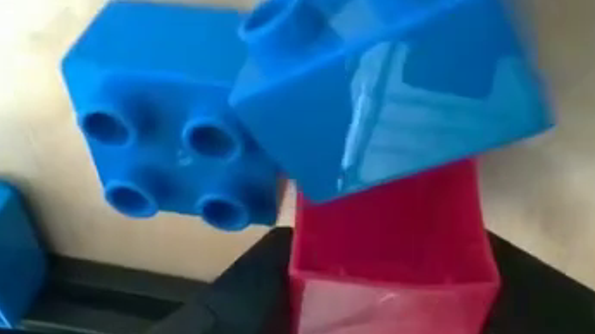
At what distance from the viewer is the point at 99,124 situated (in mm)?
87

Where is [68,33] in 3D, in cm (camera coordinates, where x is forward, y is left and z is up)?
(10.2, 4.1, 2.4)

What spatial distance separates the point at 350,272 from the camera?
0.278 ft

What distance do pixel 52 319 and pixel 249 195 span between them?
80mm

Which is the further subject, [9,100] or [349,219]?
[9,100]

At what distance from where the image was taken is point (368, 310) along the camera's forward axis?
87 mm

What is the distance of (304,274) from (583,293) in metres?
0.039

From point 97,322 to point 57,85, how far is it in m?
0.063

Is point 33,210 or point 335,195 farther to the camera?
point 33,210

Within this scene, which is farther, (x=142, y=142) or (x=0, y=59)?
(x=0, y=59)

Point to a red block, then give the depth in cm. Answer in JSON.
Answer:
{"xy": [383, 283], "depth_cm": 8.4}

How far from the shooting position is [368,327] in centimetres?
9.0

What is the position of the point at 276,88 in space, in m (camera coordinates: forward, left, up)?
(0.064, 0.002, 0.009)

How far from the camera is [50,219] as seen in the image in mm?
149

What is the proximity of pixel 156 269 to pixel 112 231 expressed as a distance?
1.8 centimetres

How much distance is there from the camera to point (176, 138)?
0.283 ft

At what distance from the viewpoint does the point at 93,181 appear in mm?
134

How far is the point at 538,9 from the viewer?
8.1 centimetres
